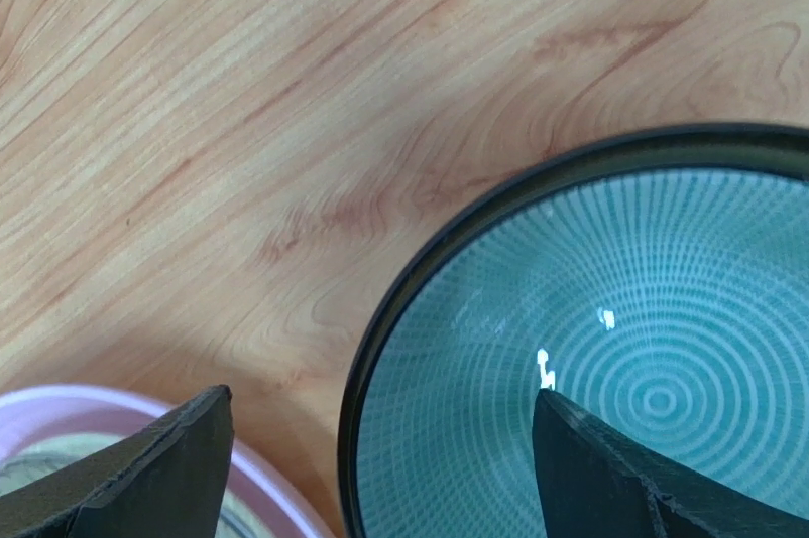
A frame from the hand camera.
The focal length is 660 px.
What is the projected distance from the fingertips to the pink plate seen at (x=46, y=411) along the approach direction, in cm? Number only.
3.0
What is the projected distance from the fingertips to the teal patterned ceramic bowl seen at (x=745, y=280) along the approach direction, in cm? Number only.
0.7
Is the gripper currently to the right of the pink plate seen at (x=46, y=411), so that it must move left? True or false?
True.
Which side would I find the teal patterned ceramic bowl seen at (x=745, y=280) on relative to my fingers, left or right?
right
